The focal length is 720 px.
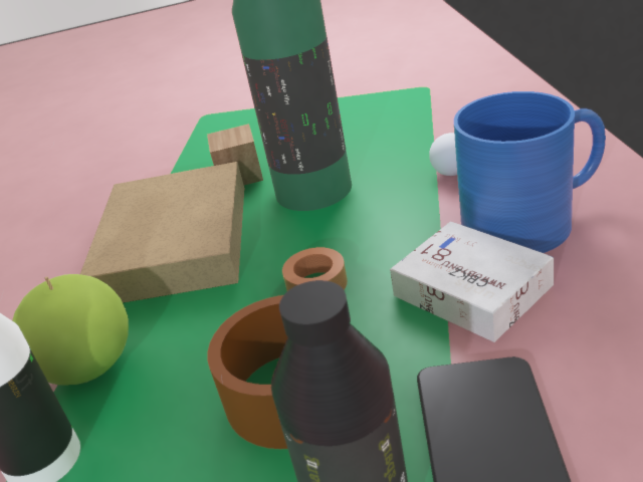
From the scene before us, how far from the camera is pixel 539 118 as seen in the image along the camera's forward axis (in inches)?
22.79

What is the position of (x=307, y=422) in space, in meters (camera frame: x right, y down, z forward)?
(-0.006, 0.081, 0.320)

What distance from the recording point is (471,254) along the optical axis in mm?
532

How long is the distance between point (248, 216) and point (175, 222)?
79mm

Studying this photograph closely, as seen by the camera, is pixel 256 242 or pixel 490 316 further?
pixel 256 242

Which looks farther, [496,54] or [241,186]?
[496,54]

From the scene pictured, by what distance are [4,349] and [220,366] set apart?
127 millimetres

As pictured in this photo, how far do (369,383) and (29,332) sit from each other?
0.899ft

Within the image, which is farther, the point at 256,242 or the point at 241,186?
the point at 241,186

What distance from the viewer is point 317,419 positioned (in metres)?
0.318

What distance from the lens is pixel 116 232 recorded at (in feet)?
2.091

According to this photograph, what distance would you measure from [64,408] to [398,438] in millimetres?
272

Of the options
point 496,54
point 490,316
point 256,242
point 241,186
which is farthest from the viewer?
point 496,54

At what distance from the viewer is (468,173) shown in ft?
1.795

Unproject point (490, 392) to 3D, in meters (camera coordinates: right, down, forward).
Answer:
(0.104, 0.093, 0.445)

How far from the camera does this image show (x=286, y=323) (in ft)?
1.017

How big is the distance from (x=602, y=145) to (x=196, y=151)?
44.6 centimetres

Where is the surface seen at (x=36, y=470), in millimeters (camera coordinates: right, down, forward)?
(-178, 144, 442)

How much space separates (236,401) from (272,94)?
28.6 centimetres

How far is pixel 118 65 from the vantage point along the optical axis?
1148 mm

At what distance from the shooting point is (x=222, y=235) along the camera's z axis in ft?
1.976

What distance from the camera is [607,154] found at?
66.9 centimetres

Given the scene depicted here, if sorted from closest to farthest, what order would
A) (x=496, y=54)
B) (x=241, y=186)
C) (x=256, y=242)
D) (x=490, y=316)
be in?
(x=490, y=316) < (x=256, y=242) < (x=241, y=186) < (x=496, y=54)
